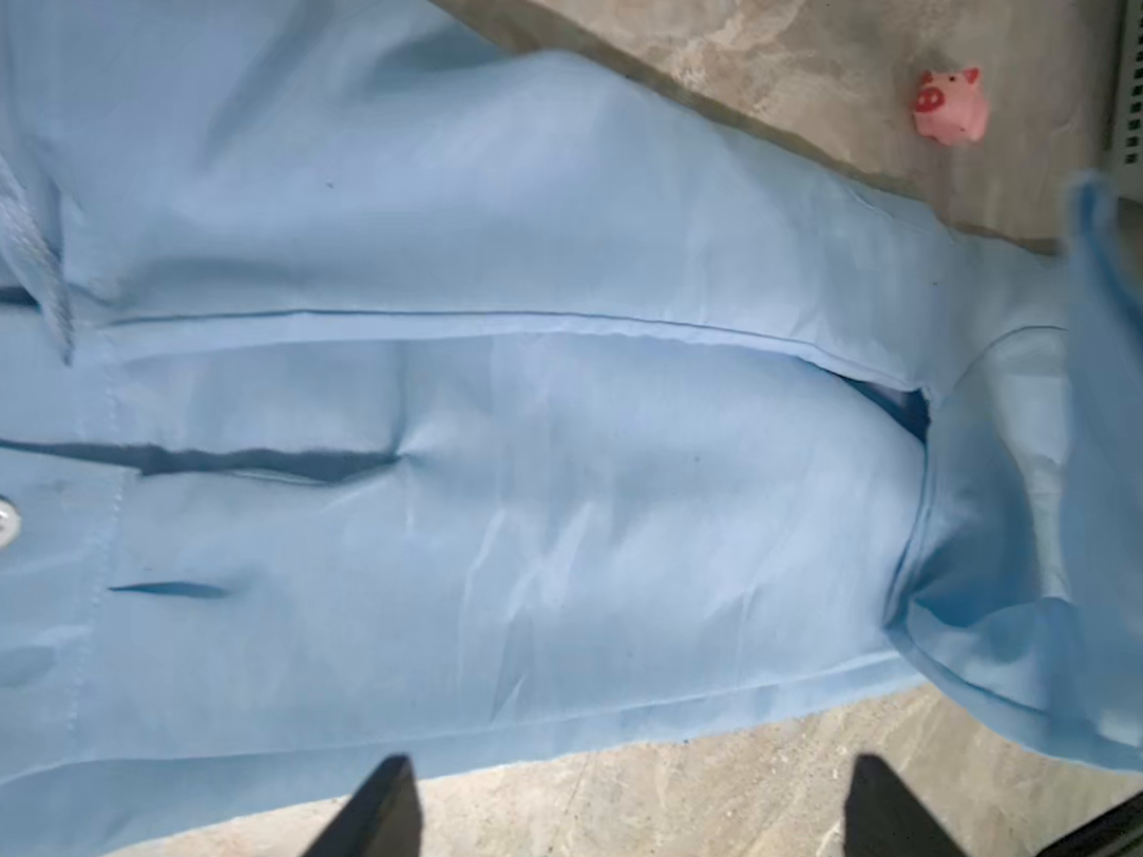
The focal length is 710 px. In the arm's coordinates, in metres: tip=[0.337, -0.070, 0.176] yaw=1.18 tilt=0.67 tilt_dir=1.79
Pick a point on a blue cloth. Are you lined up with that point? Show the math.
Blue cloth: pixel (501, 425)
Where the gripper would land if lowered straight down: (358, 514)
Error right in the image ≈ 0.049 m
Error up in the image ≈ 0.021 m
Image right, in the arm's axes = (cos(yaw), sin(yaw)) = (cos(1.18), sin(1.18)) = (0.381, 0.925)
Image up, in the arm's axes = (-sin(yaw), cos(yaw)) = (-0.925, 0.381)
Move = error right * image right + error up * image up = 0.049 * (0.381, 0.925) + 0.021 * (-0.925, 0.381) = (-0.001, 0.053) m
New position = tip + move = (0.337, -0.070) + (-0.001, 0.053) = (0.336, -0.017) m
Length of the move = sqrt((-0.001)^2 + 0.053^2) = 0.053 m
Lined up (within 0.02 m)? 0.053 >= 0.02, so no
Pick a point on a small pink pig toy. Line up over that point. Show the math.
Small pink pig toy: pixel (952, 113)
Where the gripper would land if lowered straight down: (358, 514)
Error right in the image ≈ 0.291 m
Error up in the image ≈ 0.149 m
Image right, in the arm's axes = (cos(yaw), sin(yaw)) = (cos(1.18), sin(1.18)) = (0.381, 0.925)
Image up, in the arm's axes = (-sin(yaw), cos(yaw)) = (-0.925, 0.381)
Move = error right * image right + error up * image up = 0.291 * (0.381, 0.925) + 0.149 * (-0.925, 0.381) = (-0.027, 0.326) m
New position = tip + move = (0.337, -0.070) + (-0.027, 0.326) = (0.310, 0.256) m
Length of the move = sqrt((-0.027)^2 + 0.326^2) = 0.327 m
Already lined up (within 0.02 m)? 0.327 >= 0.02, so no
